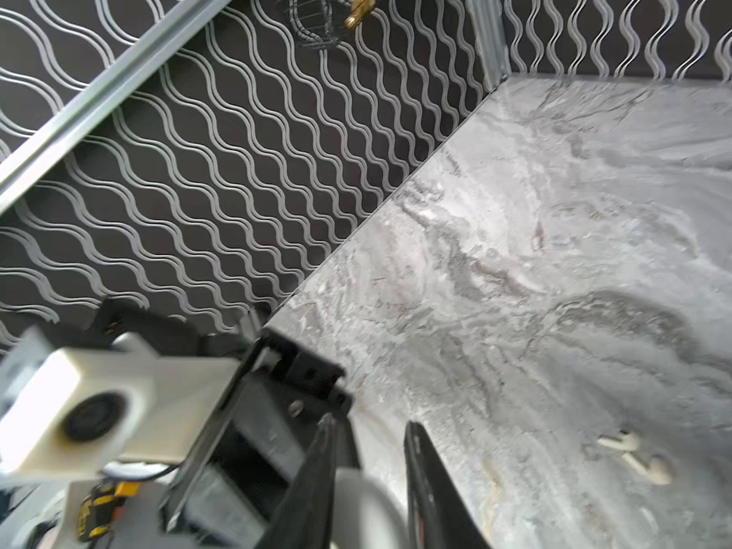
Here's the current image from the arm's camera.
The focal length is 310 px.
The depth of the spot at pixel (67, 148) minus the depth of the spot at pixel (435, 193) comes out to -17.5 cm.
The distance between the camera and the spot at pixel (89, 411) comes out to 11.0 cm.
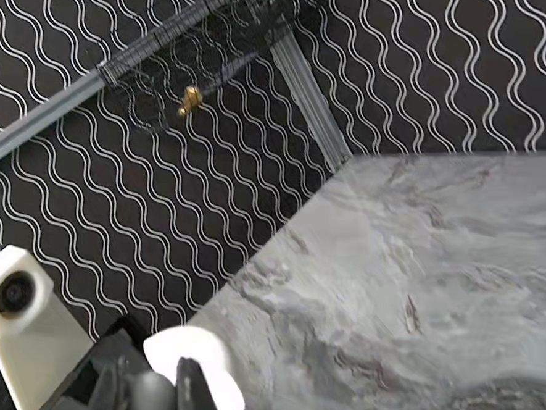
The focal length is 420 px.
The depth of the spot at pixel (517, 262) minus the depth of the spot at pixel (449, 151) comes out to -26.4 cm.
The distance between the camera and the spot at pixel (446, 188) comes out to 69.4 cm.
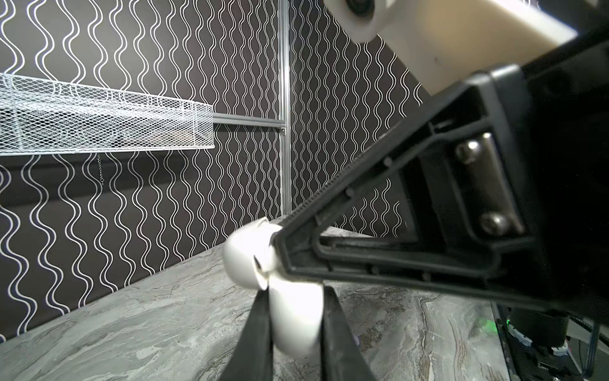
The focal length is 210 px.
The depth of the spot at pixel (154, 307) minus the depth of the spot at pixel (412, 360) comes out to 10.9 cm.
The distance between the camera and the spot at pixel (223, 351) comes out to 35.2 cm.
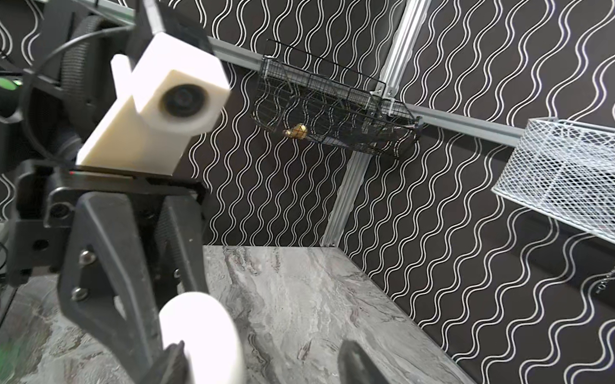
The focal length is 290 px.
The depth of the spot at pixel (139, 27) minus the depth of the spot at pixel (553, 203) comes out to -31.0 cm.
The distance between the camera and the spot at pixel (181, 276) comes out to 13.1 cm.
